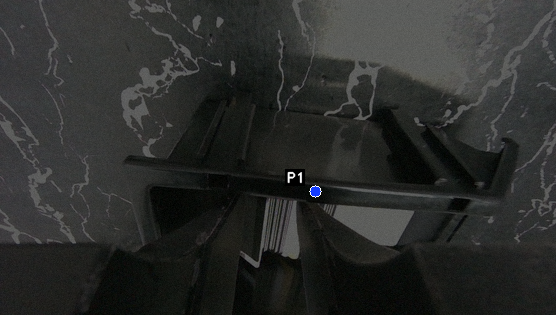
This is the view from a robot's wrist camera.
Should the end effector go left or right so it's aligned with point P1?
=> right
